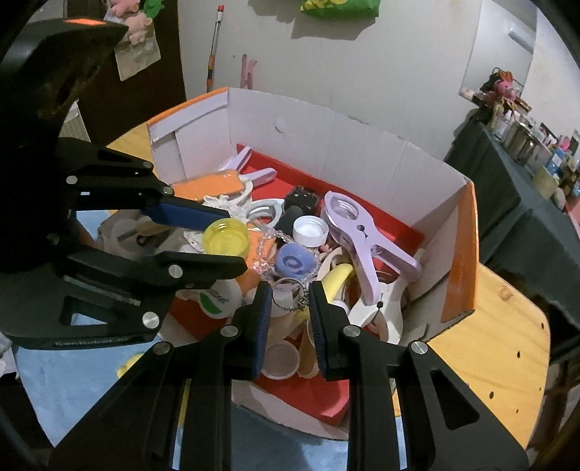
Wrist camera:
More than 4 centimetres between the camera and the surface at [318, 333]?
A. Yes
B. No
A.
